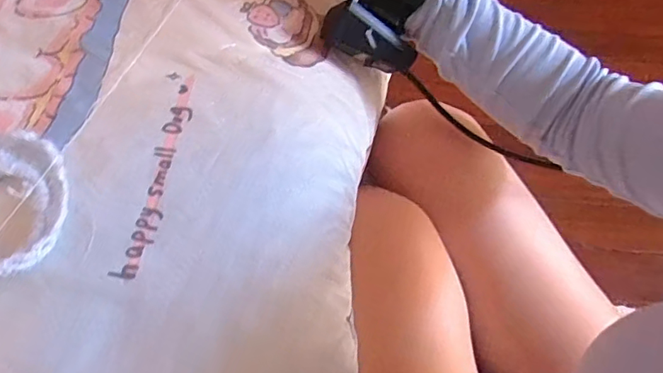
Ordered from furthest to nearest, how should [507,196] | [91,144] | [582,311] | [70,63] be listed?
[582,311] → [507,196] → [70,63] → [91,144]

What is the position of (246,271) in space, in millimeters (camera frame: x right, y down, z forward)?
(-49, 47, 286)

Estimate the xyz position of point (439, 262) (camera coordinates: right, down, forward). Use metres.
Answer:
(0.085, 0.059, 0.414)

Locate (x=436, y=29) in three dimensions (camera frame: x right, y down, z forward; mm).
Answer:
(74, -111, 354)

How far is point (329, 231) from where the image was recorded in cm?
32.2

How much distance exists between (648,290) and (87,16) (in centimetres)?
85.5

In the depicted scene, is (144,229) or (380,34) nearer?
(144,229)

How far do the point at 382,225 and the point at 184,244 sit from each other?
0.569 feet

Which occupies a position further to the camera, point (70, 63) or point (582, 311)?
point (582, 311)

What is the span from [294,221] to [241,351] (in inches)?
3.15

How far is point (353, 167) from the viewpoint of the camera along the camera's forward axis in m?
0.358

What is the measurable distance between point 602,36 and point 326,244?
3.214 ft

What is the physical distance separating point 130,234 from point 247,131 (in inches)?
3.71

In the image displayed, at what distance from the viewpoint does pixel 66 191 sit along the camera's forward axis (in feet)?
0.928

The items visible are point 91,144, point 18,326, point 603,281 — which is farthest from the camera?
point 603,281

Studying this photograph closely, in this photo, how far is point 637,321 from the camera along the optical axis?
0.303m

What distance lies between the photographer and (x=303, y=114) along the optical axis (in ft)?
1.104

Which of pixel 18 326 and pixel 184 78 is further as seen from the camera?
pixel 184 78

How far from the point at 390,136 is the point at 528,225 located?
0.468 ft

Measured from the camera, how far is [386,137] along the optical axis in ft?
1.503

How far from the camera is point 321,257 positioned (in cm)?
31.3

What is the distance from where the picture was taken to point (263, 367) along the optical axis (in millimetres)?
271

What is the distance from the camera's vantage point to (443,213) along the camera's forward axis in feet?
1.359
